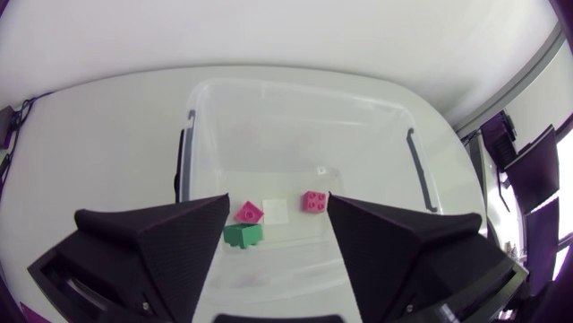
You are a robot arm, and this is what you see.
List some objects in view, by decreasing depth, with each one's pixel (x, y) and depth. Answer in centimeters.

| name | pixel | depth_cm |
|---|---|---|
| pink toy brick | [312, 201] | 32.1 |
| pink toy brick | [248, 213] | 28.4 |
| clear plastic bin | [253, 141] | 26.2 |
| green toy brick | [242, 235] | 22.1 |

